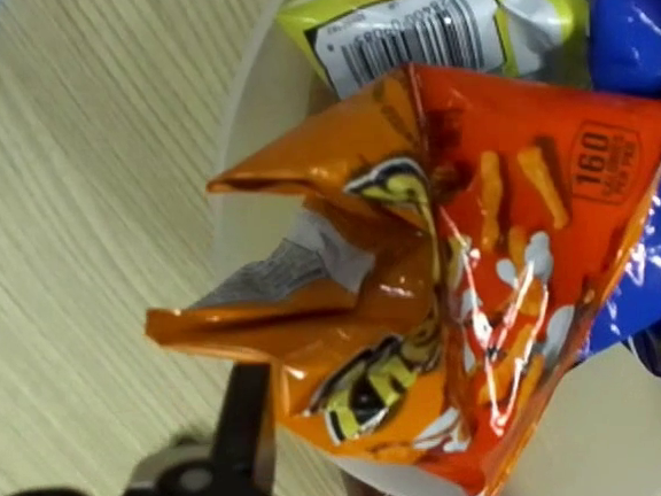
The distance from the camera to the point at 494,249 comes out to 183 mm.
The estimated distance from the point at 494,249 to the point at 614,70 is 51 mm.
The actual distance between the point at 464,37 and the point at 2,292 is close to 177 mm.
Looking at the point at 2,292 and the point at 502,107, the camera sits closer to the point at 502,107.
Of the point at 614,70 and the point at 172,106, the one in front from the camera's view is the point at 614,70.
The point at 502,107 and the point at 348,250 are 46 mm apart.
